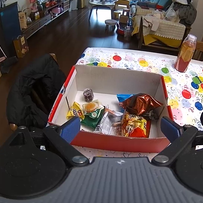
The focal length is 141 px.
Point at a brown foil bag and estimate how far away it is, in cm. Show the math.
Pixel: (140, 103)
Endpoints: (136, 94), (146, 113)
Span in the image = sqrt((146 - 136)^2 + (113 - 94)^2) = 21 px
Physical span: about 5.7 cm
Depth = focal length * physical span / span in the image = 141 * 5.7 / 21 = 38.3 cm
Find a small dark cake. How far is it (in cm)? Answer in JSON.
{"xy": [88, 94], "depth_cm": 43.2}
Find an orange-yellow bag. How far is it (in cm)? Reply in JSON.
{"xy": [134, 125], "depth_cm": 33.3}
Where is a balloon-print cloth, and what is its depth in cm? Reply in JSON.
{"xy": [193, 91], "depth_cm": 54.5}
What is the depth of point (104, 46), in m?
2.27
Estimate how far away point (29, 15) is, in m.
2.21
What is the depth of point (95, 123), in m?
0.37
